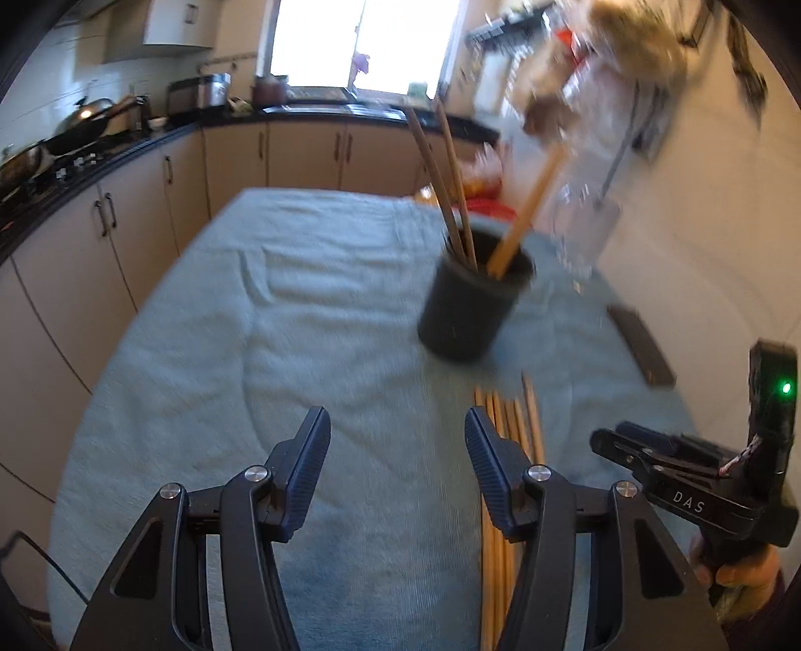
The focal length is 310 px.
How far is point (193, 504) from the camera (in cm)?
6.3
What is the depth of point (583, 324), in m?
0.370
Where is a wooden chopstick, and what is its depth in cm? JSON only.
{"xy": [454, 236], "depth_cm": 22.1}
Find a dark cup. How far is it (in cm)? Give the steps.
Pixel: (465, 310)
Endpoints: (435, 275), (505, 317)
Apparent size = √((505 − 435)² + (317 − 275)²) = 82 px
Actual size ≈ 6.7 cm
Depth = focal length × actual size ÷ apparent size = 310 × 6.7 ÷ 82 = 25.3 cm
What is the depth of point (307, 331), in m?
0.269
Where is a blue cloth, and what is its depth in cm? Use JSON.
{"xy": [293, 304], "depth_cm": 29.1}
